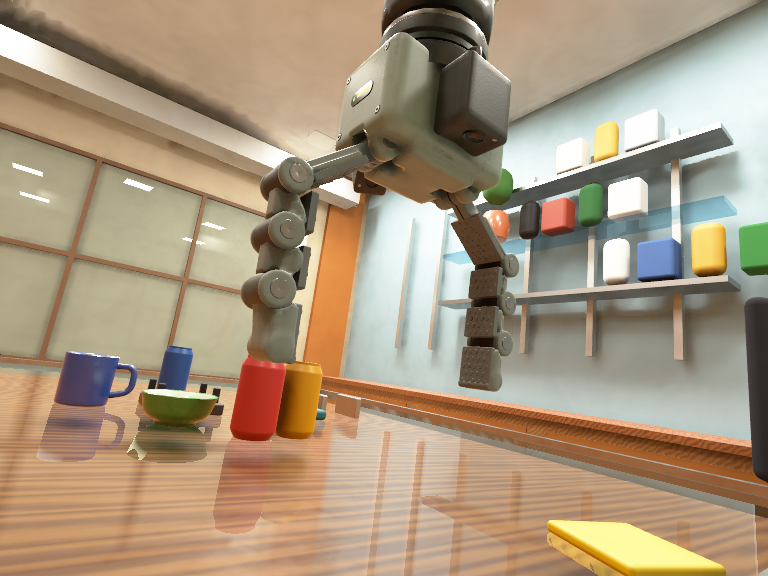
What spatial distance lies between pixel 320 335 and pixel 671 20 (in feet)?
12.608

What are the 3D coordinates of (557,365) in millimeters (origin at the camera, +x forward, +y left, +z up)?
(2749, -1154, -515)

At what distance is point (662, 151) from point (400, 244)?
8.438 ft

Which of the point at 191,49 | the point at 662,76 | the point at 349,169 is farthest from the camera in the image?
the point at 191,49

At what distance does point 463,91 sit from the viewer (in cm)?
18.5

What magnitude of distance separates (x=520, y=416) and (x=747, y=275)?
1.337 m

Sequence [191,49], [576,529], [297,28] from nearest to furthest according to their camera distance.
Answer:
[576,529], [297,28], [191,49]

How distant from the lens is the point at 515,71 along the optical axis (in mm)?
3017

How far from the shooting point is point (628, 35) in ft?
8.548

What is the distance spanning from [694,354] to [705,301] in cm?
28.6

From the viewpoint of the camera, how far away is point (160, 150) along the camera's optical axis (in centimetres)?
381.3

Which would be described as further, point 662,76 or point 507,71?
point 507,71

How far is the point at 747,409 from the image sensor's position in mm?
1953

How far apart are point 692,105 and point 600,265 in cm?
105.3

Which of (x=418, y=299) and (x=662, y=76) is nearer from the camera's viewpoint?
(x=662, y=76)

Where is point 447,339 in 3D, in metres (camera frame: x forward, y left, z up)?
(3.600, -0.553, -0.448)

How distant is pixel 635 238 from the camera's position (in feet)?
8.320

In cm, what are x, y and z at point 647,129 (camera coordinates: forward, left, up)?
(238.2, -151.8, 91.3)

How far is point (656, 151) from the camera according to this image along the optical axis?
7.670 ft

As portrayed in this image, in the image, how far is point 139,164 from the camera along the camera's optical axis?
3.699 meters

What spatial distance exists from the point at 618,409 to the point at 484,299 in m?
2.600

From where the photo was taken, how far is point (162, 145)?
3.827 m

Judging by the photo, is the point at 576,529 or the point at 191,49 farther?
the point at 191,49
